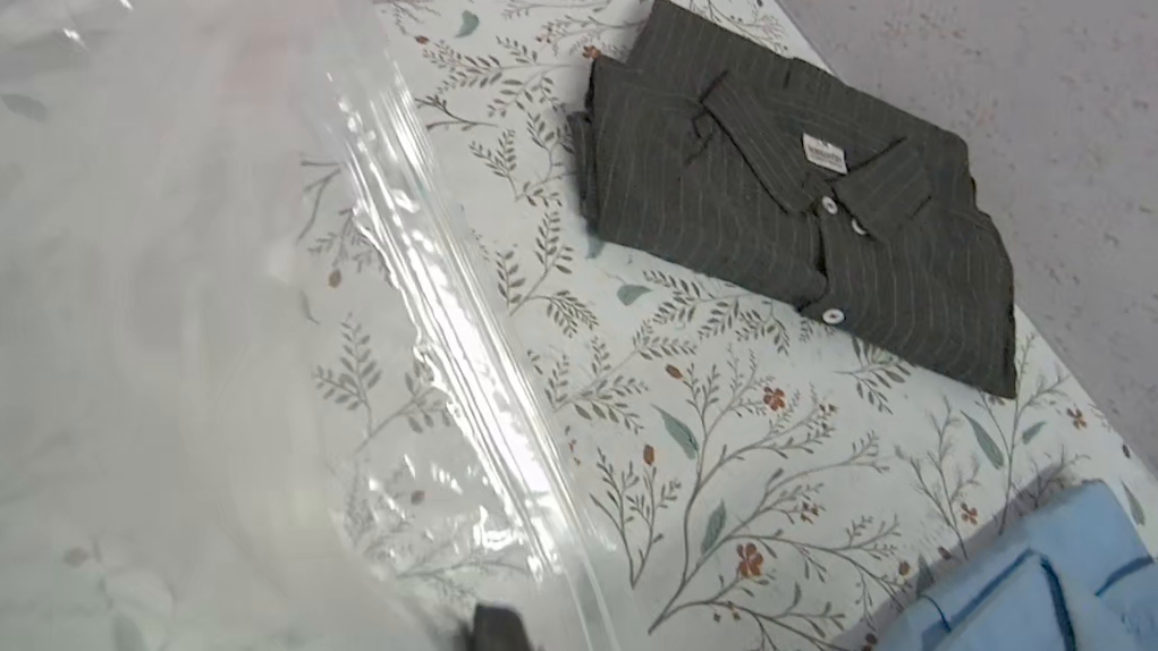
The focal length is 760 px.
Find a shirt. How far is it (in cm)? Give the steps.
Position in the image: (758, 172)
Edge pixels: (589, 101), (1012, 271)
Size in pixels = sqrt((1012 - 589)**2 + (271 - 101)**2) = 456 px
Physical size ~ 31.1 cm
Depth = focal length * physical size / size in pixels = 760 * 31.1 / 456 = 51.8 cm
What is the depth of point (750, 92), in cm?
53.5
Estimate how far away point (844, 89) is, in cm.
57.0
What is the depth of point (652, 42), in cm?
53.7
